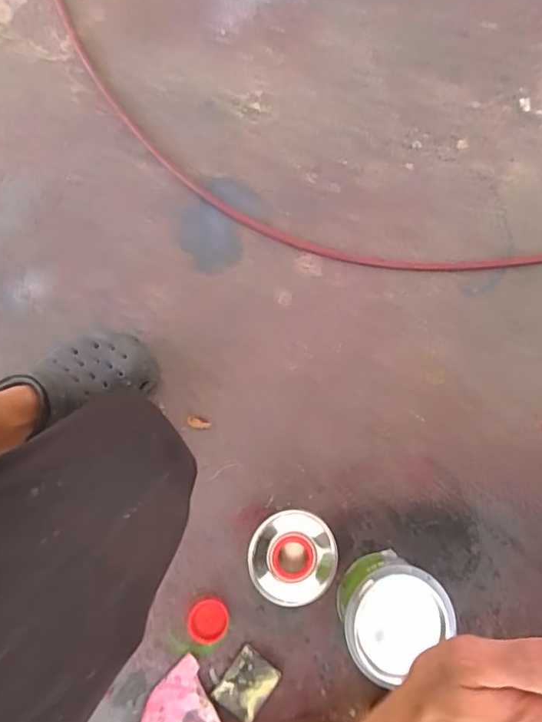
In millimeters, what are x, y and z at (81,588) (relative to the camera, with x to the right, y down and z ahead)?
(-131, 161, 377)

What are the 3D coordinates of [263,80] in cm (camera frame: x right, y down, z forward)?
(-0.7, -46.0, 82.7)

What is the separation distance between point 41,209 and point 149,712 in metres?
0.67

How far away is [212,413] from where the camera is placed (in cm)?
68.8

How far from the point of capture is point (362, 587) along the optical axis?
49.5 centimetres

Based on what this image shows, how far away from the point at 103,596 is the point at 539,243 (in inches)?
29.15

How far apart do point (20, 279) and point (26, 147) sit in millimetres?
220

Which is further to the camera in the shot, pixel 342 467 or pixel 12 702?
pixel 342 467

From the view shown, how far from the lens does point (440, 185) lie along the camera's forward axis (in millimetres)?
774

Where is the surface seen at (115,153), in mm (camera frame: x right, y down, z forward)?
(-228, -313, 790)

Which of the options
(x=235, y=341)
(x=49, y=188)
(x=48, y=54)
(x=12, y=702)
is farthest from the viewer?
(x=48, y=54)

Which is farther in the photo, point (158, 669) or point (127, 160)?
point (127, 160)

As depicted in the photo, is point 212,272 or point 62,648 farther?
point 212,272

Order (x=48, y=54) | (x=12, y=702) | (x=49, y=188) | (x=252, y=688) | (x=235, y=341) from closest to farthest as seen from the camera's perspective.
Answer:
1. (x=12, y=702)
2. (x=252, y=688)
3. (x=235, y=341)
4. (x=49, y=188)
5. (x=48, y=54)

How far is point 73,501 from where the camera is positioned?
385 millimetres

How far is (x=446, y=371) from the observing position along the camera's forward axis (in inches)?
26.87

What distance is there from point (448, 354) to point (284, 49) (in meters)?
0.59

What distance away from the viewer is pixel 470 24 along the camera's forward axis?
890 millimetres

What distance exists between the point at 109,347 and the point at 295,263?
0.913 ft

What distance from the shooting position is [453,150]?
0.79m

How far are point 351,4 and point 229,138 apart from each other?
1.261ft

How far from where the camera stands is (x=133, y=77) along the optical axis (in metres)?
0.82

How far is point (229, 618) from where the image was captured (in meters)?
0.62
